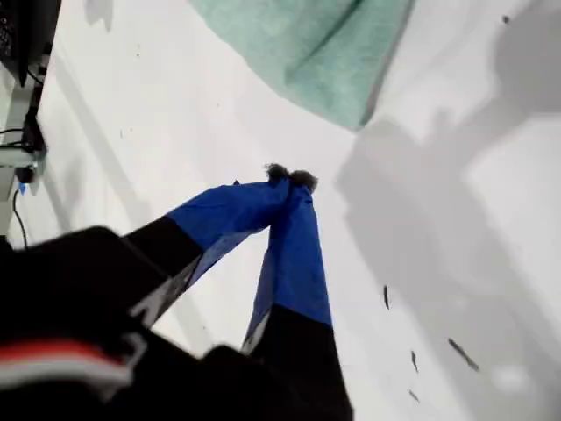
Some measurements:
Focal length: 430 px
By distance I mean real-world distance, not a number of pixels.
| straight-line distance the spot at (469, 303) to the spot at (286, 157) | 13.3 cm. |
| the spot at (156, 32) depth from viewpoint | 35.4 cm. |
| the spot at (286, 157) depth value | 27.0 cm. |
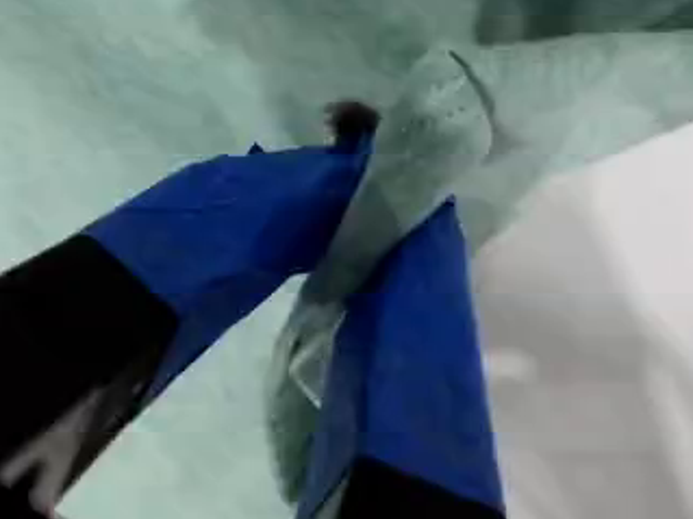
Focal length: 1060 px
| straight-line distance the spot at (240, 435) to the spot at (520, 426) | 8.5 cm. |
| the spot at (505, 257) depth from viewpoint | 26.1 cm. |
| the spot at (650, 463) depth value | 27.3 cm. |
